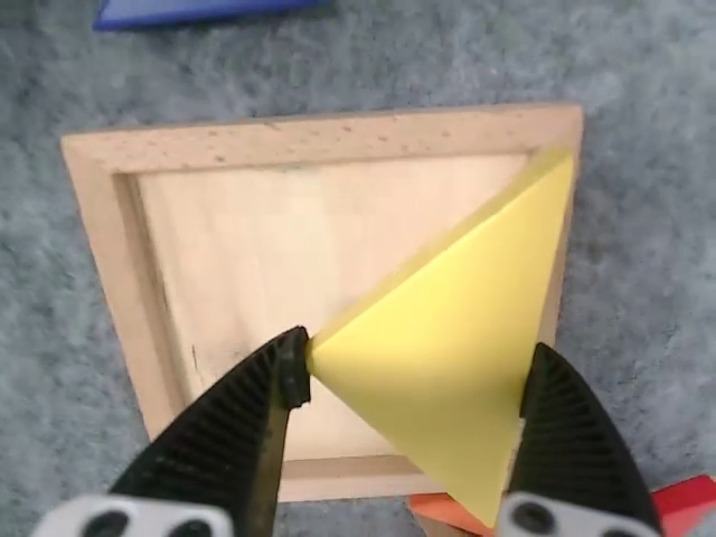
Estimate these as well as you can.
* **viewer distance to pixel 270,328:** 15.6 centimetres
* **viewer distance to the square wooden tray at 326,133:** 12.8 centimetres
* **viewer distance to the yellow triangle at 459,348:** 11.5 centimetres
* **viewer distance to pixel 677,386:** 18.0 centimetres
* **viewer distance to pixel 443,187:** 14.0 centimetres
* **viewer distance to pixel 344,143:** 12.9 centimetres
